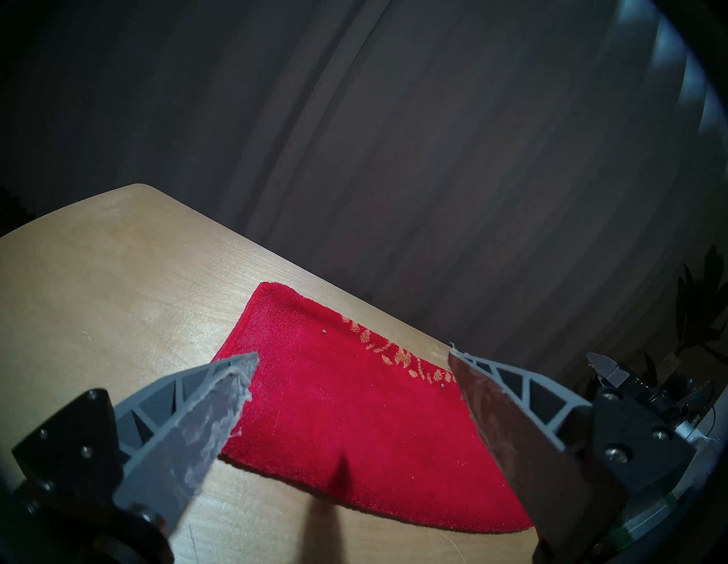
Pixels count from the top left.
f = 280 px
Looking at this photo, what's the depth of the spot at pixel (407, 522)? 7.1 inches
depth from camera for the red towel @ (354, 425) 7.9 inches
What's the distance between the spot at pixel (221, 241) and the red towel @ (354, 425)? 10.8 inches
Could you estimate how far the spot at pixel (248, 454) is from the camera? 5.9 inches
